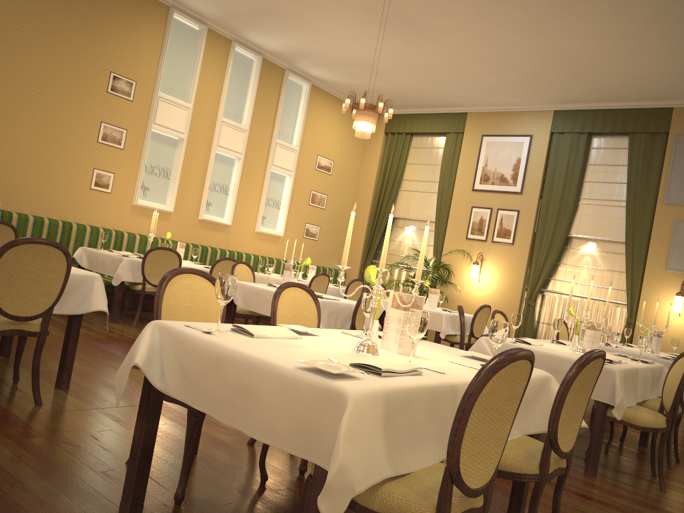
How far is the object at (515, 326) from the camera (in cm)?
468.3
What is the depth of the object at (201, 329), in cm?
228.9
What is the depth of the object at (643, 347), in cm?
501.8
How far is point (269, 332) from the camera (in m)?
2.474
